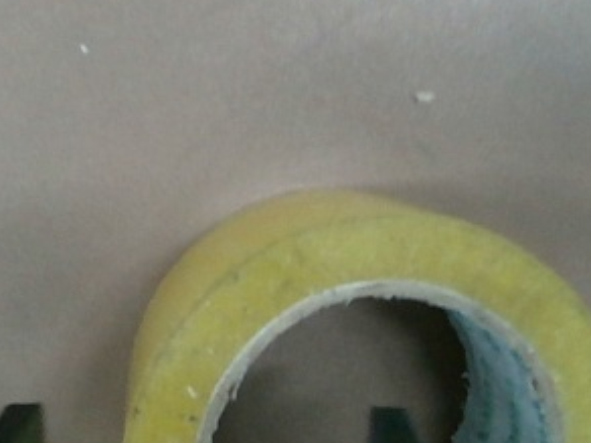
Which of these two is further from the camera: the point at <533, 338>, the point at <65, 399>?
point at <65, 399>

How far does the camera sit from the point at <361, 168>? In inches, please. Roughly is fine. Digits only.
8

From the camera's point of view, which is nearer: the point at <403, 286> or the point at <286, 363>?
point at <403, 286>

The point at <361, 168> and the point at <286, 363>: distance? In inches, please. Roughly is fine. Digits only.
2

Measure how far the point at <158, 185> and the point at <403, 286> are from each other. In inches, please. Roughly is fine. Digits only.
3

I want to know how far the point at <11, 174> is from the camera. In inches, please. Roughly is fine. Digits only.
7

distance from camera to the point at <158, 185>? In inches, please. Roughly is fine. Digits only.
8

